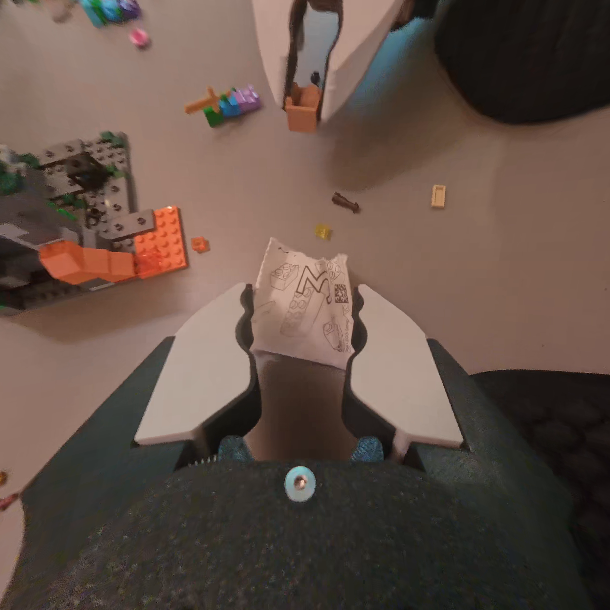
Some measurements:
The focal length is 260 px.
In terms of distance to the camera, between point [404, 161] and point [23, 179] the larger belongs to point [404, 161].
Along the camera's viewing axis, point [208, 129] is 20.4cm out.
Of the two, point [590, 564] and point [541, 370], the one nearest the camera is point [590, 564].
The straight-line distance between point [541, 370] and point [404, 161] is 15.5cm.
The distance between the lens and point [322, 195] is 18.3cm.
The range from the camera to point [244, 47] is 22.2cm.
